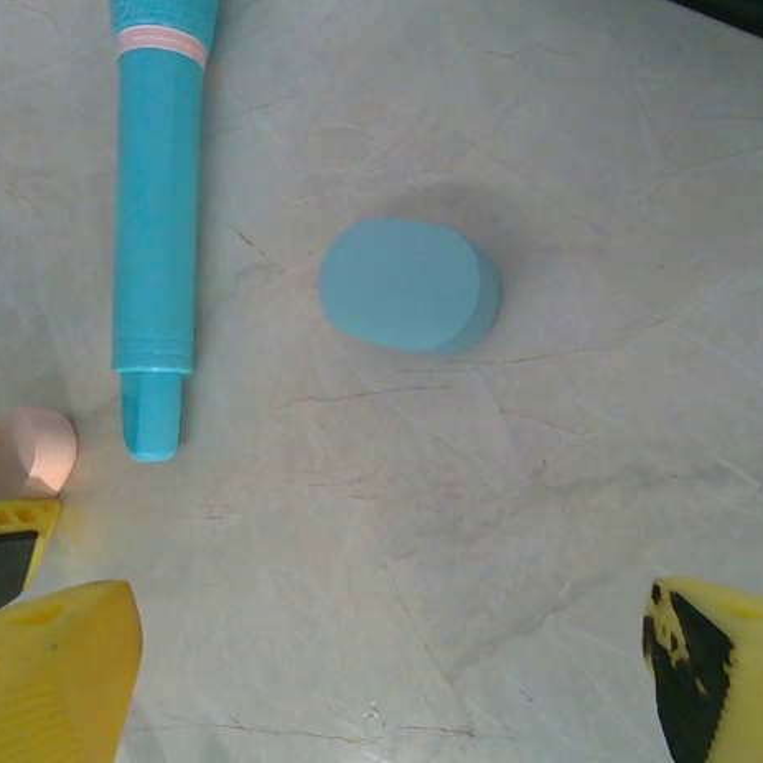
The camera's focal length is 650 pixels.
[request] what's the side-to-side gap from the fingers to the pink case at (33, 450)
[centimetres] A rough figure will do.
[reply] 16 centimetres left
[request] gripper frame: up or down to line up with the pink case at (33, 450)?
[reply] down
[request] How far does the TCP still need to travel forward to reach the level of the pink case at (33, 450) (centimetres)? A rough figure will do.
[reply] roughly 18 centimetres
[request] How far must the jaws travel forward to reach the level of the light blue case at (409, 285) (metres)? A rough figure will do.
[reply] roughly 0.13 metres
